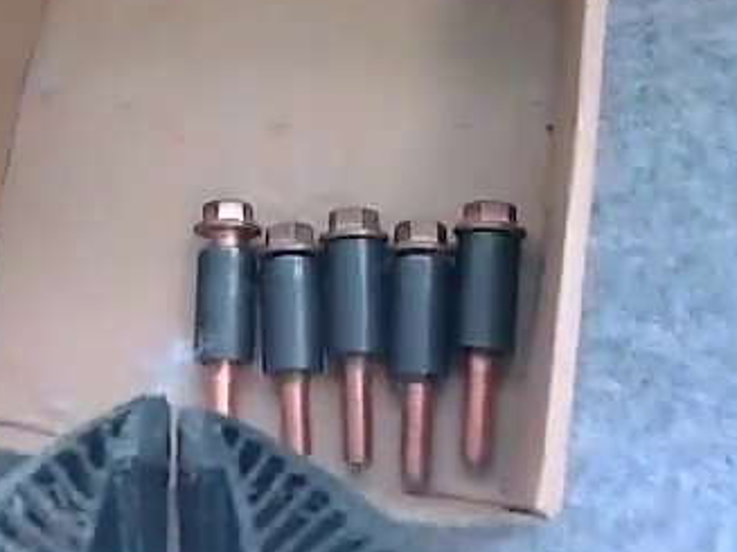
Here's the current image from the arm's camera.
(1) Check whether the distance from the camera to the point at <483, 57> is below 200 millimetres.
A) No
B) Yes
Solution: A
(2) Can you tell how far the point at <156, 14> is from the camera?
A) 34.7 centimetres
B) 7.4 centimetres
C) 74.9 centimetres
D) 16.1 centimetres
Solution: A
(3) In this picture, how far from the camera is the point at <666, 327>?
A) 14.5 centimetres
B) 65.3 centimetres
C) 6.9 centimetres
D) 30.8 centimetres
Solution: D
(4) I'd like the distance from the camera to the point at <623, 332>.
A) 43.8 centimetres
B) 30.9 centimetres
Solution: B
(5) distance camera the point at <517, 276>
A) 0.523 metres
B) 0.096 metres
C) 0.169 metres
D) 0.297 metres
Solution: D
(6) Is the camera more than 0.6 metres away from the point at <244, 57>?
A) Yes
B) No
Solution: B
